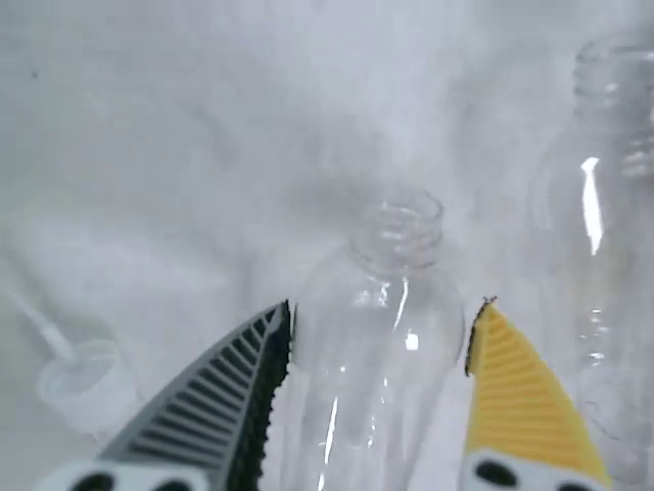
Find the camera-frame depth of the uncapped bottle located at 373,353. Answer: I'd estimate 5.4 in.
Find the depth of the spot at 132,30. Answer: I'd estimate 4.0 in.
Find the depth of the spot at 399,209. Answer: I'd estimate 4.9 in.
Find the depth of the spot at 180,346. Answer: I'd estimate 5.7 in.
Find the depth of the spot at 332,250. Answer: I'd estimate 5.0 in.
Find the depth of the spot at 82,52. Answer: I'd estimate 4.0 in.
